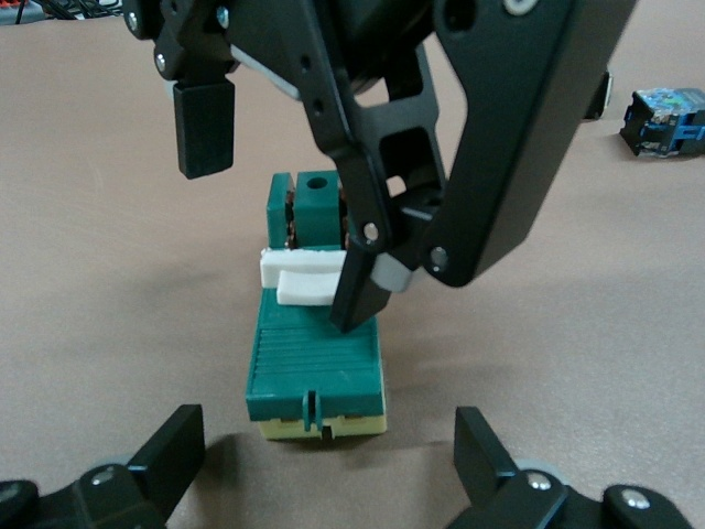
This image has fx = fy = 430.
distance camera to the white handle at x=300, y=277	14.4 cm
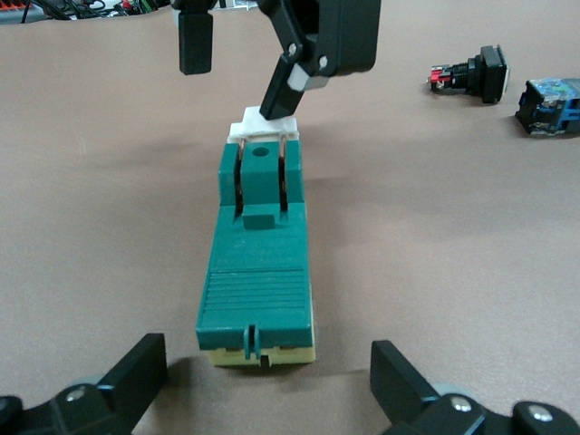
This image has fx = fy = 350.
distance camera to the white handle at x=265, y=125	19.8 cm
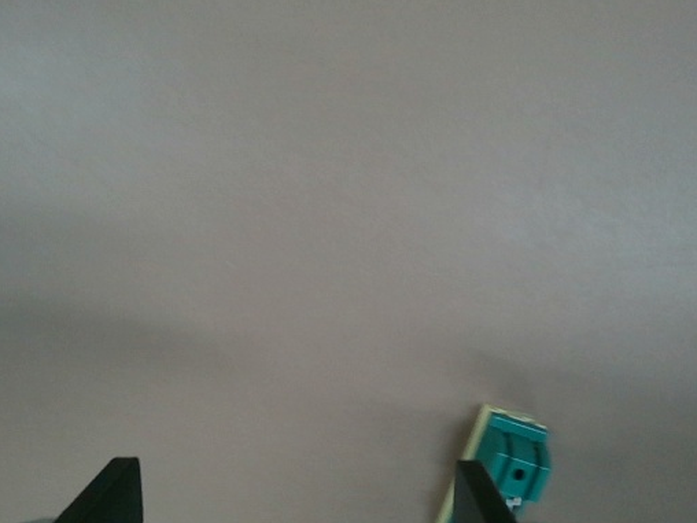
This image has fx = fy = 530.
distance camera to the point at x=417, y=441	40.5 cm
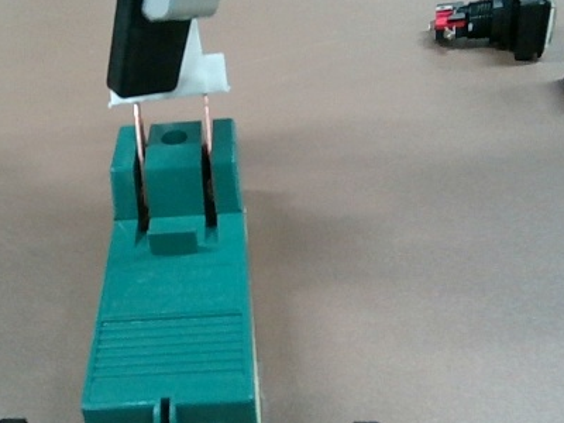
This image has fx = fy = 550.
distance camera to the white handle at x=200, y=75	18.5 cm
